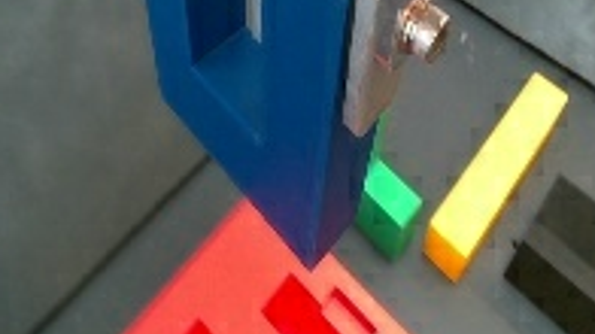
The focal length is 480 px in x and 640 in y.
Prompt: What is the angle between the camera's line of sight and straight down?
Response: around 38°

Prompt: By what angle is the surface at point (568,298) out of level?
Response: around 89°

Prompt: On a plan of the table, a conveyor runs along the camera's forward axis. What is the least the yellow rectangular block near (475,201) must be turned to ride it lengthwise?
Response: around 44°

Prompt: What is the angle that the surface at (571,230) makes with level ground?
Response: around 51°

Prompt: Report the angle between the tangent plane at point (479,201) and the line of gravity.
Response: around 90°

